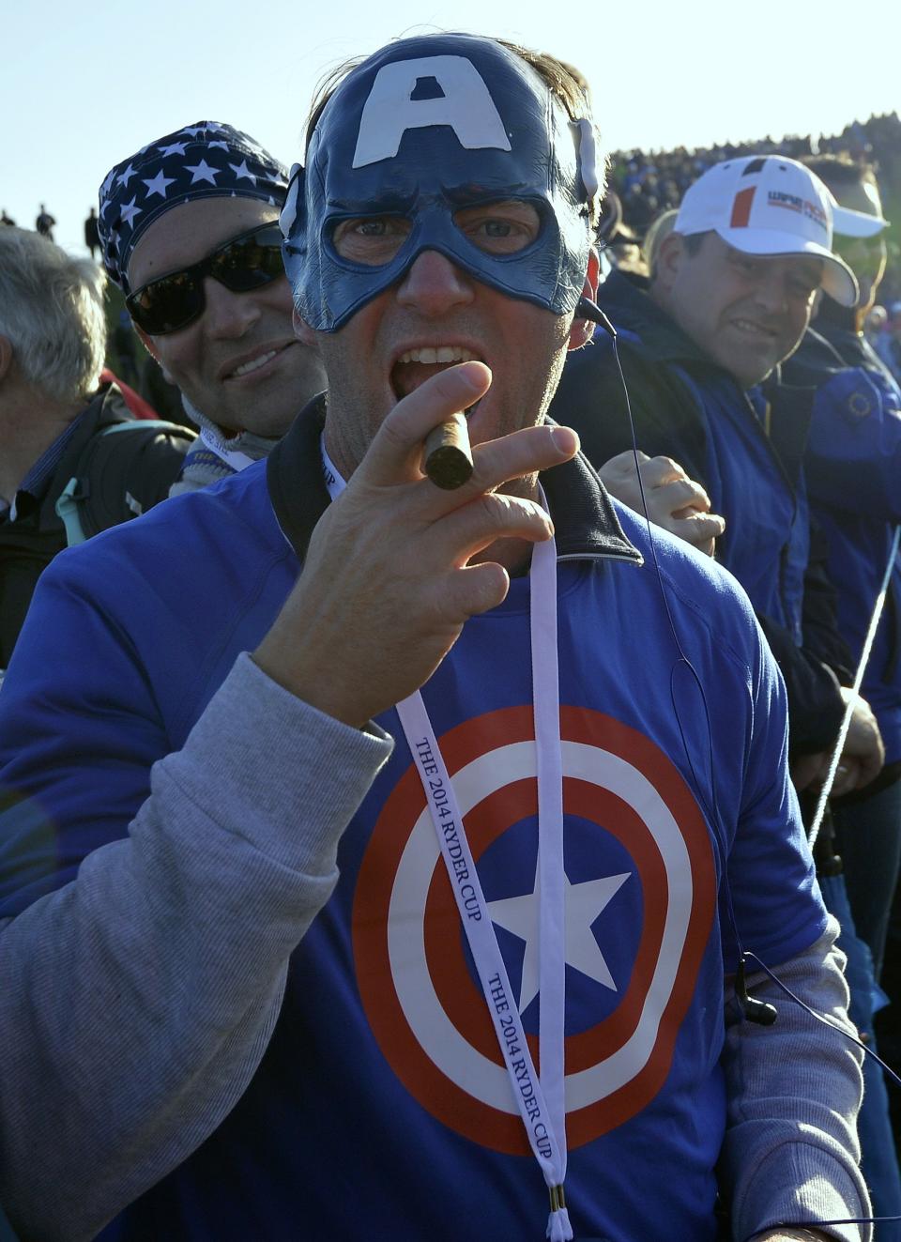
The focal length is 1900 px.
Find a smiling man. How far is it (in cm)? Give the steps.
Pixel: (731, 408)
Endpoints: (696, 185), (805, 781)
Size in the image = sqrt((805 - 696)**2 + (781 - 185)**2) = 606 px
Real size ~ 61.1 cm
Distance from the camera = focal length * real size / size in the image = 1900 * 61.1 / 606 = 191.6 cm
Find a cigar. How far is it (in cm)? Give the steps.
Pixel: (449, 453)
Endpoints: (446, 489), (451, 414)
Size in the image = sqrt((451 - 446)**2 + (489 - 414)**2) = 75 px
Real size ~ 4.0 cm
Distance from the camera = focal length * real size / size in the image = 1900 * 4.0 / 75 = 101.3 cm
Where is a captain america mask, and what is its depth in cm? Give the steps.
Pixel: (435, 174)
Endpoints: (282, 222), (592, 134)
Size in the image = sqrt((592 - 282)**2 + (222 - 134)**2) = 322 px
Real size ~ 20.9 cm
Distance from the camera = focal length * real size / size in the image = 1900 * 20.9 / 322 = 123.3 cm
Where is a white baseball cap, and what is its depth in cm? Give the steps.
Pixel: (770, 215)
Endpoints: (697, 180), (857, 282)
Size in the image = sqrt((857 - 697)**2 + (282 - 180)**2) = 190 px
Real size ~ 20.1 cm
Distance from the camera = focal length * real size / size in the image = 1900 * 20.1 / 190 = 201.0 cm
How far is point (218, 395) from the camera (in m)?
1.65
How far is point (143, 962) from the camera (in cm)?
101.6
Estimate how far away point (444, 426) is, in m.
1.01
